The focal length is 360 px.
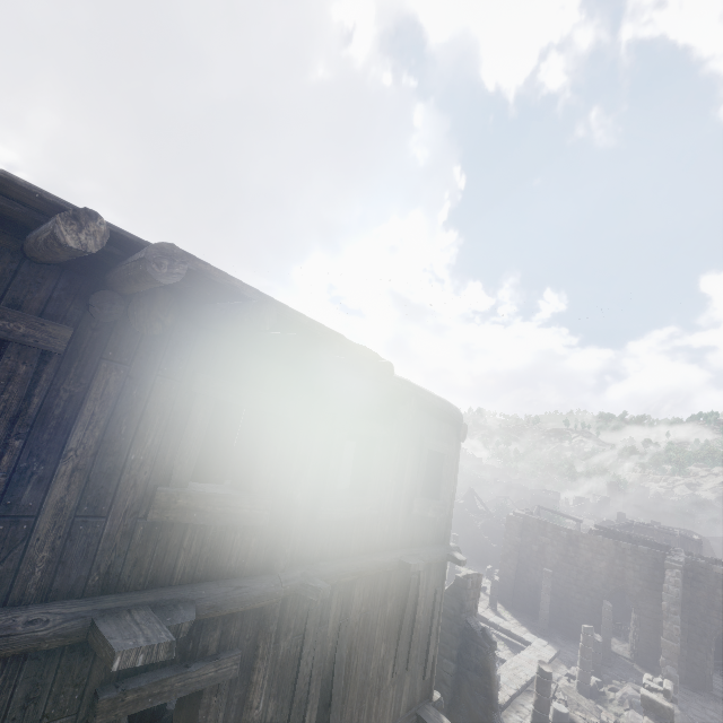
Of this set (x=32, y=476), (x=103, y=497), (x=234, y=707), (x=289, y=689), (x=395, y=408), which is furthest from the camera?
(x=395, y=408)

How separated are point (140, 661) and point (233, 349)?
8.92ft

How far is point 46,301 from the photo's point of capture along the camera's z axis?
280 centimetres

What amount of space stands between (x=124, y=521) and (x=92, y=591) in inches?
21.4

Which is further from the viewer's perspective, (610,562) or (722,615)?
(610,562)

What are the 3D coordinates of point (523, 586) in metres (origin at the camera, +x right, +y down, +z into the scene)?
(12.55, 17.45, 27.98)

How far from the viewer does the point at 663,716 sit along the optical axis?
1057cm

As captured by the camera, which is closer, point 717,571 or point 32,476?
point 32,476

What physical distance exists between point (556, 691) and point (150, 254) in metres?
23.2

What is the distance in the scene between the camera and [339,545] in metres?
5.19

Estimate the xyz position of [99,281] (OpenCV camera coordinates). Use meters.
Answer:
(-2.21, -0.67, 3.06)

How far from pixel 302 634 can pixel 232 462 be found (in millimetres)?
5764

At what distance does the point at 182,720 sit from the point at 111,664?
1913 mm

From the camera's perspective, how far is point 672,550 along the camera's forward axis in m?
25.3

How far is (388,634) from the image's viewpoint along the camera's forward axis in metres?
6.00

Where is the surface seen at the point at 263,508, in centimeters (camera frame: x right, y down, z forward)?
(-112, 169, 415)

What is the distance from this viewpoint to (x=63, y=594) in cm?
282

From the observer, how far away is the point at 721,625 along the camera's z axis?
21047 mm

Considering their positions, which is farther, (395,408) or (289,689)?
(395,408)

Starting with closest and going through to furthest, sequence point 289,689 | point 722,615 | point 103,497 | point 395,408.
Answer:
point 103,497 < point 289,689 < point 395,408 < point 722,615

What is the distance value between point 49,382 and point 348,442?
1329 inches

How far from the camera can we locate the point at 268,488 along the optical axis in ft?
14.1

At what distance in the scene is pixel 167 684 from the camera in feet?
10.8
